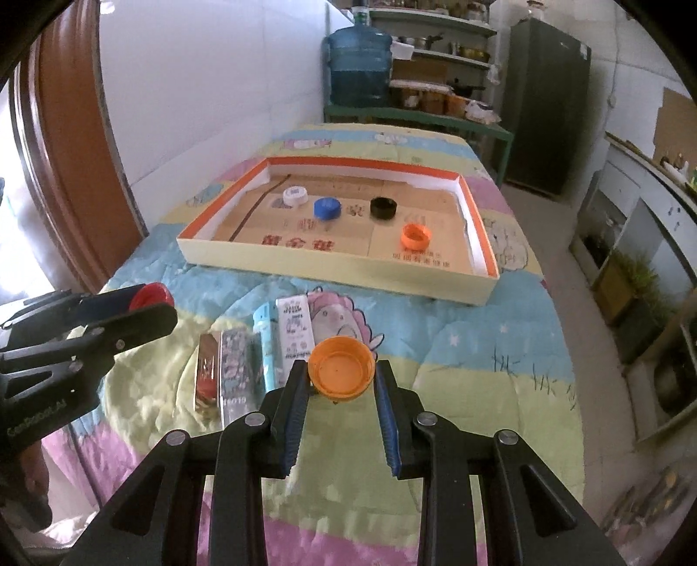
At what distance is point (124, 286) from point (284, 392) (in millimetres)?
272

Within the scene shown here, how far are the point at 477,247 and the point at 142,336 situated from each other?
0.282 metres

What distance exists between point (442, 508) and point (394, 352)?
0.462 ft

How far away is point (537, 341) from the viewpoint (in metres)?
0.185

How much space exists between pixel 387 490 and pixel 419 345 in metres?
0.103

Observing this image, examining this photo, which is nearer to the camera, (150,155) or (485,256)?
(485,256)

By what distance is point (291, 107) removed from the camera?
644 mm

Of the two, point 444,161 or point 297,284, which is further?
point 444,161

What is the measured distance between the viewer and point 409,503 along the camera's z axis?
11.5 cm

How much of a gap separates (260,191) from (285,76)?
0.527 m

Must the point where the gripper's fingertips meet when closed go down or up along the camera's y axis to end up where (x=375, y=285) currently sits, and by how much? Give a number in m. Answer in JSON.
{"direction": "up", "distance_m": 0.047}

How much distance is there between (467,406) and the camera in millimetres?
154

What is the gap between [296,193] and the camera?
0.990 feet

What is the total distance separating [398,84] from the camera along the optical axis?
0.849m

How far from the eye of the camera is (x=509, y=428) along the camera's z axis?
13.9cm

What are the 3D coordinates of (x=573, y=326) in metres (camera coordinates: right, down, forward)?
(0.949, 0.118, 0.801)

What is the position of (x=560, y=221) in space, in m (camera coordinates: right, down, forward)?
(1.520, -0.531, 1.369)

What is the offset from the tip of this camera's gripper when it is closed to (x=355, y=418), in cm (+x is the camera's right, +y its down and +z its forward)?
(0.6, 3.7, 2.4)

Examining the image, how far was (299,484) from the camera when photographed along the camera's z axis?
4.89 inches

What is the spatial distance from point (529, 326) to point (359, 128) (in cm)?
68.0

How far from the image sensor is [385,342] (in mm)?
189

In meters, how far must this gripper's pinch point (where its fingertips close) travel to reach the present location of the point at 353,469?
0.061

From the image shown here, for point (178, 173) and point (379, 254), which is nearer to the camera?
point (379, 254)

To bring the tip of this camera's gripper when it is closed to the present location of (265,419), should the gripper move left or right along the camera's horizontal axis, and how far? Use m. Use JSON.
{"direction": "left", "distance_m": 0.026}

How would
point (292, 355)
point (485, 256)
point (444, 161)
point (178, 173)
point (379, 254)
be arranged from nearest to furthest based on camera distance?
point (292, 355) < point (485, 256) < point (379, 254) < point (178, 173) < point (444, 161)

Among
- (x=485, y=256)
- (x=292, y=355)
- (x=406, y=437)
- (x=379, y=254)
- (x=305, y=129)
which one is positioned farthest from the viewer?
(x=305, y=129)

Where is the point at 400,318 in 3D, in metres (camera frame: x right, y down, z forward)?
(0.043, 0.016, 0.202)
